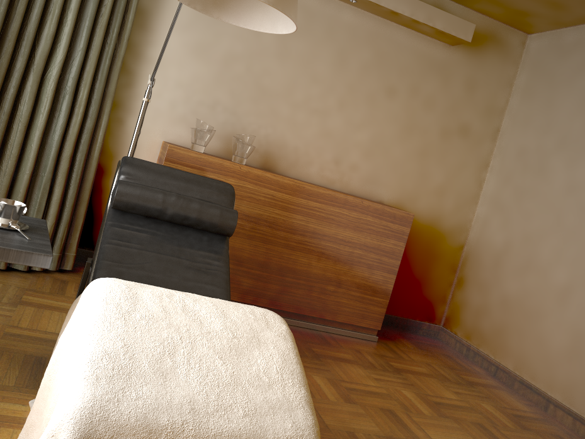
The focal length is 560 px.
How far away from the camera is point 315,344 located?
11.0 feet

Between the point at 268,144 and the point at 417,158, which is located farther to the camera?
the point at 417,158

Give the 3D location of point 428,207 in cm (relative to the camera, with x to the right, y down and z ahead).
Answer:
(104, -9, 425)

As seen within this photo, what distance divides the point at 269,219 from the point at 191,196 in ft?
2.82

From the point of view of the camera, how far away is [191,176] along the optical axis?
8.90 ft

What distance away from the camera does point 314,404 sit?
98.4 inches

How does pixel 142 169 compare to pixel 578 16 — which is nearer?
pixel 142 169

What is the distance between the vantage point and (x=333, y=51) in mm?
3805

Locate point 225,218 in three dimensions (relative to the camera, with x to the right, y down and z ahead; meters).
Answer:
(-0.31, 0.00, 2.55)

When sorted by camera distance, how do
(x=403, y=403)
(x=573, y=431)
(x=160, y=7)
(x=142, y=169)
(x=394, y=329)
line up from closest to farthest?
(x=142, y=169) → (x=403, y=403) → (x=573, y=431) → (x=160, y=7) → (x=394, y=329)

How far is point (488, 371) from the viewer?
12.8 ft

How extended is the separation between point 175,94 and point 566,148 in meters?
2.60

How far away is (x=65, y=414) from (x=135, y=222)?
1.35 metres

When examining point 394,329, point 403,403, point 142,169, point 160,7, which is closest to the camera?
point 142,169

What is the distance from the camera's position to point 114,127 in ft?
11.4

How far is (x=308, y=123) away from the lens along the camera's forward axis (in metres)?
3.84

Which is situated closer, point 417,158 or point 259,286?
point 259,286

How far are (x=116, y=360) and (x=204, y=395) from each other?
22 cm

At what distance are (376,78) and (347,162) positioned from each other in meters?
0.64

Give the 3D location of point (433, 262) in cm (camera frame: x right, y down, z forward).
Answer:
(109, 33, 435)

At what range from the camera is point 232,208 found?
271 cm

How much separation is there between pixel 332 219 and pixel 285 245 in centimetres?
35

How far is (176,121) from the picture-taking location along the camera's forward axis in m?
3.57
